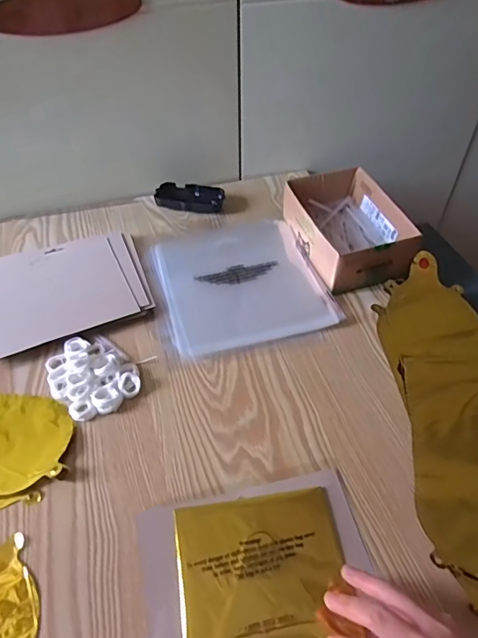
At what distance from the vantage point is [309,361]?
56.5 centimetres

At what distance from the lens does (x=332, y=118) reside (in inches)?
39.86

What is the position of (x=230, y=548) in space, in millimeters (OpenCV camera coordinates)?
(-8, 202, 414)

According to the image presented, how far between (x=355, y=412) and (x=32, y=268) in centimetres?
48.0

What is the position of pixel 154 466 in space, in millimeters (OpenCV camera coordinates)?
(-86, 149, 476)

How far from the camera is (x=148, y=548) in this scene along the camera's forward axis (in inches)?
16.55

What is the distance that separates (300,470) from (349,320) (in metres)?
0.215

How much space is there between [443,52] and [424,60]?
0.118 ft

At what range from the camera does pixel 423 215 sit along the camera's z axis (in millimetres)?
1077

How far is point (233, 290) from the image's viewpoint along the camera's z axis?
639 mm

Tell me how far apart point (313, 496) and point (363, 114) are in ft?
2.743

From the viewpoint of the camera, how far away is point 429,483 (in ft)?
1.521

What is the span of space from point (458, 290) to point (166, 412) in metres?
0.419

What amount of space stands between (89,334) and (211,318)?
154mm

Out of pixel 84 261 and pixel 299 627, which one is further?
pixel 84 261

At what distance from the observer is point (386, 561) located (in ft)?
1.362

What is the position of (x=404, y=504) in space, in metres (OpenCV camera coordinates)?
(0.158, 0.177, 0.449)

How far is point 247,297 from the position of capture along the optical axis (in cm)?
63.0

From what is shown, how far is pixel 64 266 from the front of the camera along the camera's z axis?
2.178ft

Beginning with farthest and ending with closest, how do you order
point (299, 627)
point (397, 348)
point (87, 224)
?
point (87, 224) > point (397, 348) > point (299, 627)

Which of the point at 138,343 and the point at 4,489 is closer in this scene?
the point at 4,489

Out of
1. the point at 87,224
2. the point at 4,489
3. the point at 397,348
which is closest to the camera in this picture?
the point at 4,489

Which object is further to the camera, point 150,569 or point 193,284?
point 193,284
